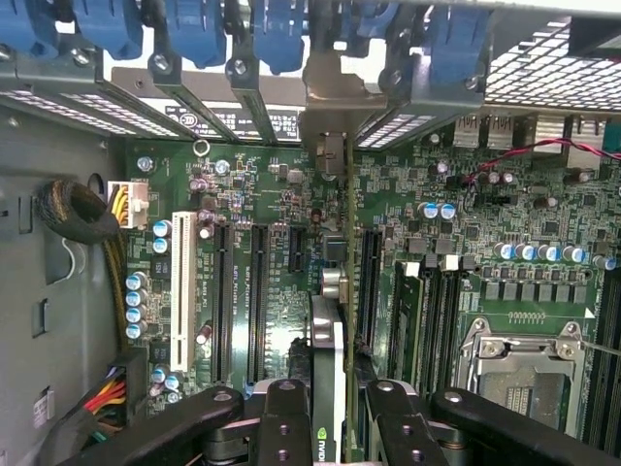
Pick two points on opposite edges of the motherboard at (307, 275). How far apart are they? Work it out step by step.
Physical size ≈ 27.3 cm
Edge pixels: (128, 266), (600, 290)
Apparent size = √((600 - 128)² + (290 - 266)²) = 473 px
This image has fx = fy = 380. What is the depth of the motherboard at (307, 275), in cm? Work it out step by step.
Depth = focal length × physical size / apparent size = 380 × 27.3 / 473 = 21.9 cm
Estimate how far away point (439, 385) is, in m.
0.223
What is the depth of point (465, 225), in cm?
21.6
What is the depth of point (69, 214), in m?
0.148
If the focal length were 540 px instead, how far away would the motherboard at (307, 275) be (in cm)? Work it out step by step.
Depth = focal length × physical size / apparent size = 540 × 27.3 / 473 = 31.2 cm
